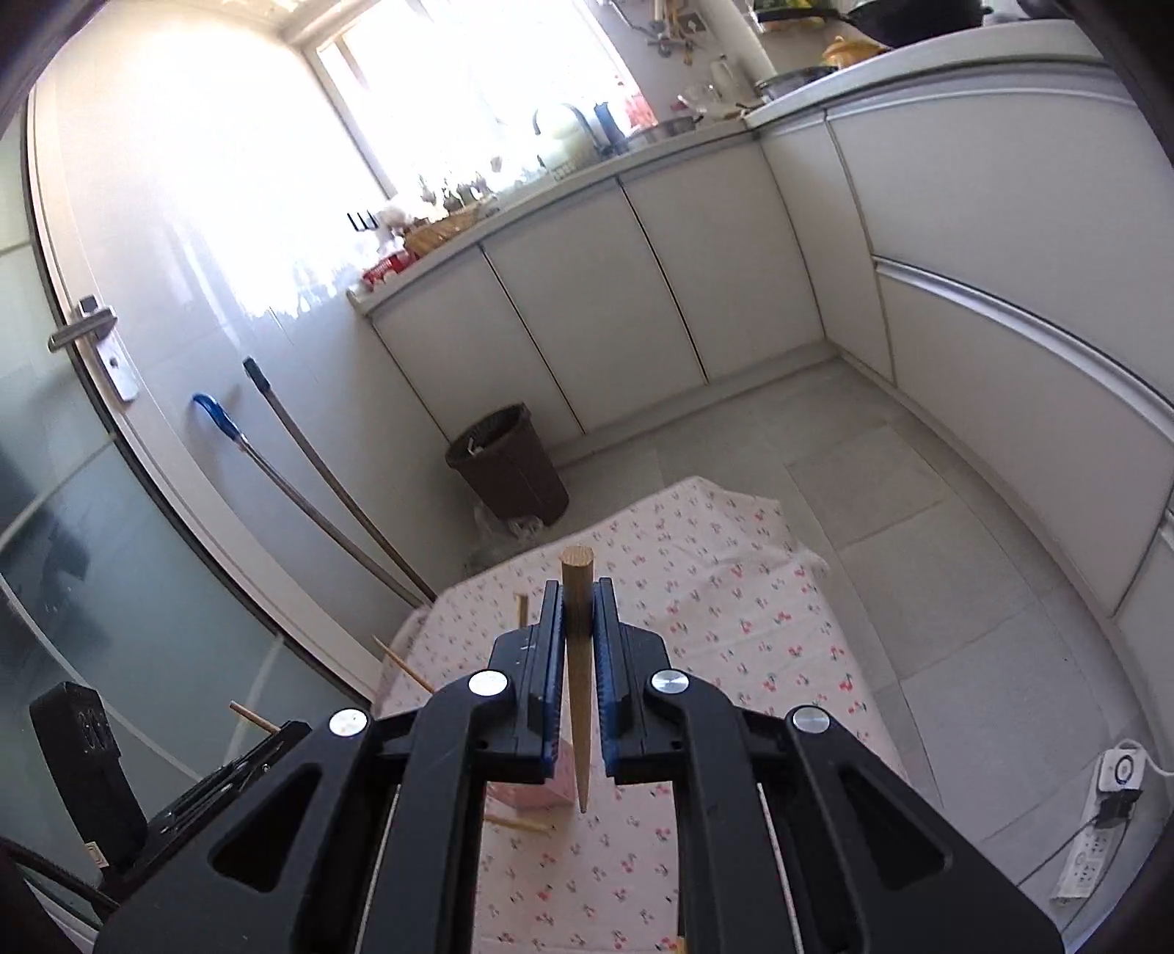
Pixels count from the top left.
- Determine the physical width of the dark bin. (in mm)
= 215
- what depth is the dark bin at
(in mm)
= 1099
